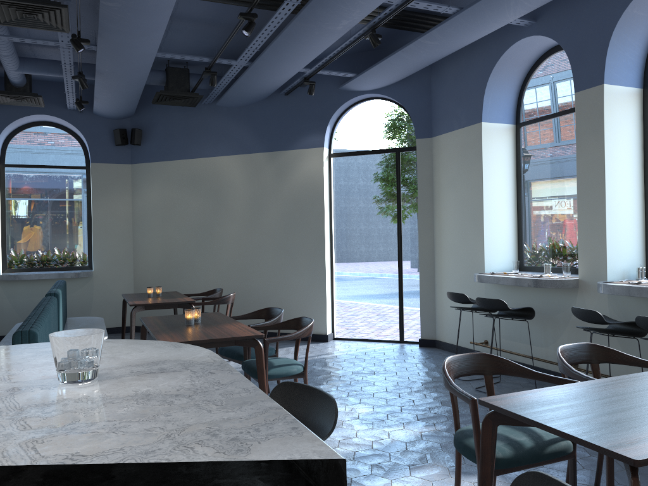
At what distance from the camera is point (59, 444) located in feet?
2.67

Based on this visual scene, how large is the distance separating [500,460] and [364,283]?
5.38m

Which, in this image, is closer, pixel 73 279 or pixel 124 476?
pixel 124 476

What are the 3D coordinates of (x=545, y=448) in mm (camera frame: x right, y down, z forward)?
(969, 899, 2458)

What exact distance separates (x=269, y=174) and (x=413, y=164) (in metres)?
2.06

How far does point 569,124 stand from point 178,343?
17.4 feet

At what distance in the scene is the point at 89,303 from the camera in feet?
28.6

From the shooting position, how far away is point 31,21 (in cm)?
497

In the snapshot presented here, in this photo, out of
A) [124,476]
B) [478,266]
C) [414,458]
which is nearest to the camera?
[124,476]

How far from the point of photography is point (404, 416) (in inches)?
173

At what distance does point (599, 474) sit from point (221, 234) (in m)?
6.22

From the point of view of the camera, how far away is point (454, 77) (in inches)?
264

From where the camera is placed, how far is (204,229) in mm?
8450

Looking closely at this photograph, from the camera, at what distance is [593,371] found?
3.10 m

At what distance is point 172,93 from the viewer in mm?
7470

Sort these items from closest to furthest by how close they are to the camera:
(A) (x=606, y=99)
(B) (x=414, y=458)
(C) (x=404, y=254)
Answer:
(B) (x=414, y=458) → (A) (x=606, y=99) → (C) (x=404, y=254)

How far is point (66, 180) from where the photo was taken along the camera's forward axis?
9044mm

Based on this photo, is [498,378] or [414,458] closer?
[414,458]

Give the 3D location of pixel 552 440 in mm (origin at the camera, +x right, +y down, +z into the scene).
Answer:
(1026, 884, 2518)

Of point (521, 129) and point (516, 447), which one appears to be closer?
point (516, 447)

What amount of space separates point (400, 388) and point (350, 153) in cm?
364

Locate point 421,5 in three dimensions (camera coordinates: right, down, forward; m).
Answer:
(0.88, -2.13, 5.03)

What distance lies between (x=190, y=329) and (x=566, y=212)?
13.1 feet
